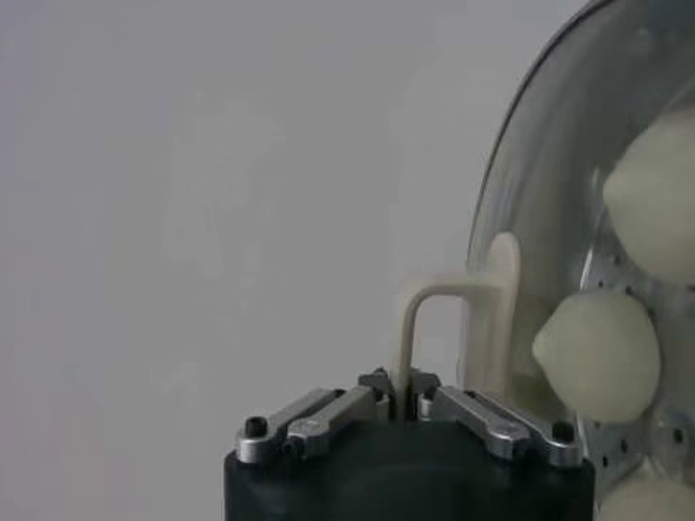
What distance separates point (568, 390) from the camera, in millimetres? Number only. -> 234
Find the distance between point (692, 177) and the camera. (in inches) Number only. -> 6.7
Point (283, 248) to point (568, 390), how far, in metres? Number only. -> 0.293
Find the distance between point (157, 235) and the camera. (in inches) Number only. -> 17.8
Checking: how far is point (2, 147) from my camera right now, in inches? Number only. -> 17.3
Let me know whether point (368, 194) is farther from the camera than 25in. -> no
